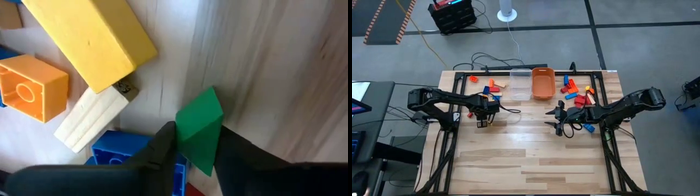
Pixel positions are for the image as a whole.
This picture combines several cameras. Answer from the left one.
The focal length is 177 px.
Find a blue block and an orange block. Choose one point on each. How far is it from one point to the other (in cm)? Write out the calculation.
Blue block: pixel (117, 152), depth ≈ 11.5 cm
Orange block: pixel (29, 89), depth ≈ 10.8 cm
Gap across the image ≈ 6.7 cm
Depth gap = 11.5 - 10.8 = 0.7 cm
Total distance = √(gap across the image² + depth gap²) = √(6.7² + 0.7²) = 6.7 cm
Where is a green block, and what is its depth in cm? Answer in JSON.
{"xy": [198, 128], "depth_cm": 8.5}
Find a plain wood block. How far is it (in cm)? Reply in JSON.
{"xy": [93, 117], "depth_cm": 11.7}
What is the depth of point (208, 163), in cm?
9.2
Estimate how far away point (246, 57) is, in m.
0.09
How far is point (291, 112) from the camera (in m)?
0.10
